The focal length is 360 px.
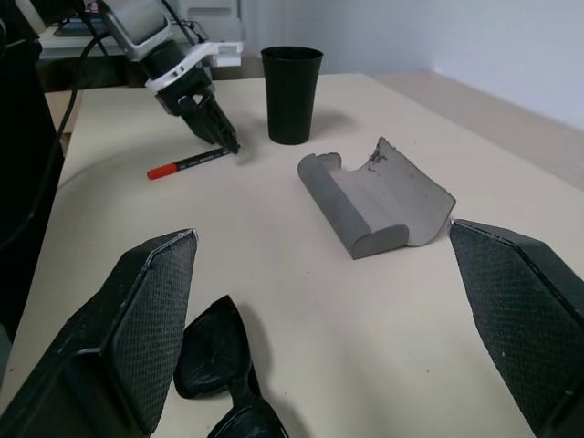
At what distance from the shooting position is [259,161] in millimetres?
466

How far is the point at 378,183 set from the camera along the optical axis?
420 mm

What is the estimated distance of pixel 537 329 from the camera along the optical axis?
2.60 inches

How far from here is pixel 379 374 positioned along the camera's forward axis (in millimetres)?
229

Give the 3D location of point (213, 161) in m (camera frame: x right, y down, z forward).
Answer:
(-0.097, -0.074, 0.462)

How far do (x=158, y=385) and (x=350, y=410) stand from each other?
0.173 meters

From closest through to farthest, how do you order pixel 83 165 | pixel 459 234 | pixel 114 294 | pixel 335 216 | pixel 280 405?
pixel 114 294, pixel 459 234, pixel 280 405, pixel 335 216, pixel 83 165

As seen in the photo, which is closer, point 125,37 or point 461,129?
point 125,37

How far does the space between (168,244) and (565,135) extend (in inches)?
27.53

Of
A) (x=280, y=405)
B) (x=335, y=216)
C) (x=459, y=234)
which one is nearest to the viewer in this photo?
(x=459, y=234)

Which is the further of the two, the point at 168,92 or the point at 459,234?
the point at 168,92

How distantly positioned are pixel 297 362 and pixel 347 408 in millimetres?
42

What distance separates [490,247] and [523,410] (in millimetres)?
33

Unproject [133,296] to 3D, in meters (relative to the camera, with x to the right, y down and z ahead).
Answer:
(-0.028, 0.014, 0.065)

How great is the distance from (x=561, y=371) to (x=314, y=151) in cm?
44.9

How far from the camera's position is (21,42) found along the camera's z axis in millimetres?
347

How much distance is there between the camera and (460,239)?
96 mm

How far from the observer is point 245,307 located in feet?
0.890

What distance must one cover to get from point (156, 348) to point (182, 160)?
1.306ft

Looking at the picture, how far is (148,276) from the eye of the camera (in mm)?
70

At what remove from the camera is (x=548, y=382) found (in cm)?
6.3

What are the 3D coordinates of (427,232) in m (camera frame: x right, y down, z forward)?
(0.133, 0.013, 0.344)

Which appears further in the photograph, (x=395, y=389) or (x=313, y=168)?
(x=313, y=168)
